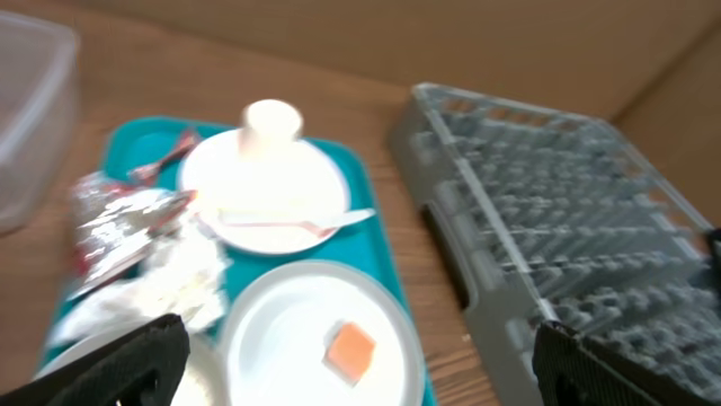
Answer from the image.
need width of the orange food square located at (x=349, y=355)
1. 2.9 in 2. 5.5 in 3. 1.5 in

3

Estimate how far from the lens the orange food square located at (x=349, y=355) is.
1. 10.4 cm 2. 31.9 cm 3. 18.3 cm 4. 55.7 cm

2

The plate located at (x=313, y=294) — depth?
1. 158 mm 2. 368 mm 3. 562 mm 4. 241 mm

2

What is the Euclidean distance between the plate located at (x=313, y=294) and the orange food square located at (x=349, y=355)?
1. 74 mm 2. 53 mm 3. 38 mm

1

